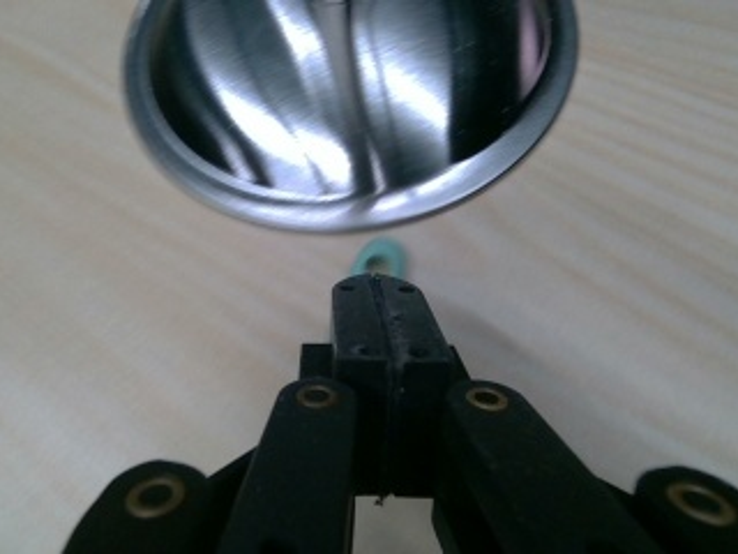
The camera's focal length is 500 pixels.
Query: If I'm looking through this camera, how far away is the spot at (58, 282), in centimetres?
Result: 14.1 centimetres.
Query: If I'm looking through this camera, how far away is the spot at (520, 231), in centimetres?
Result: 14.2 centimetres.
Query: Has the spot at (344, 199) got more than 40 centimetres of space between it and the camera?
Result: No.
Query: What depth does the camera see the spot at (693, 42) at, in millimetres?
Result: 161 millimetres.
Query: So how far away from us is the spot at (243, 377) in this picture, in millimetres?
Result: 130 millimetres.
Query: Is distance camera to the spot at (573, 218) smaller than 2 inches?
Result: No.
